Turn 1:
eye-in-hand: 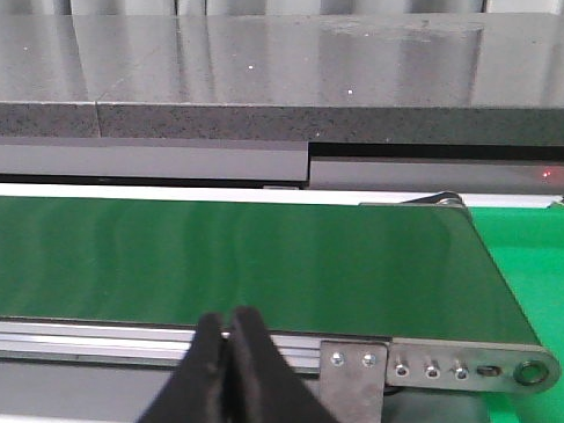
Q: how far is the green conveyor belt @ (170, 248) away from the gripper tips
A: 25.8 cm away.
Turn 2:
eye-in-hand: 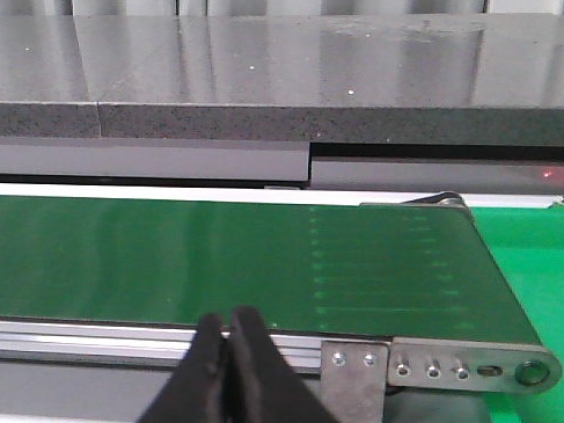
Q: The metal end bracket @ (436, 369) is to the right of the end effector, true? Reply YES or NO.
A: YES
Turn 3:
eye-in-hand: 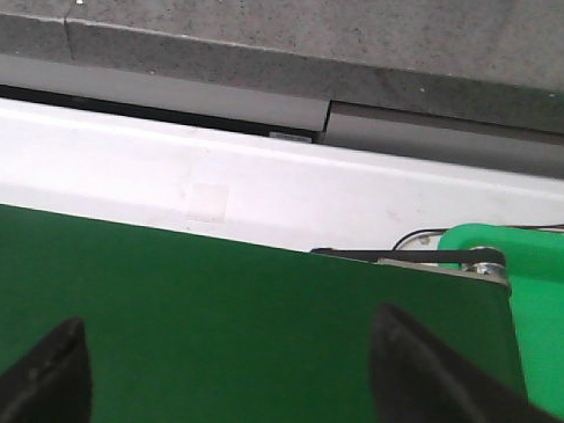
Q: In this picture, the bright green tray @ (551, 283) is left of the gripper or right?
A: The answer is right.
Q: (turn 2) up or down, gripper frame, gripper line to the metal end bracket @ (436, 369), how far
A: 10.7 cm down relative to the gripper axis.
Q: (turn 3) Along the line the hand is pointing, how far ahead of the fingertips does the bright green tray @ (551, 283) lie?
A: 27.3 cm.
